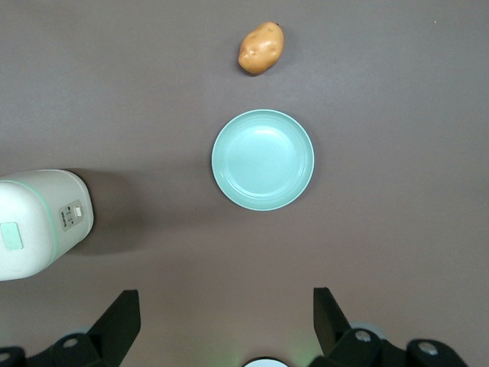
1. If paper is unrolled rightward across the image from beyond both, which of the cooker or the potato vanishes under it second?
the potato
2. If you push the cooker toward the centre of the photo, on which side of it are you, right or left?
left
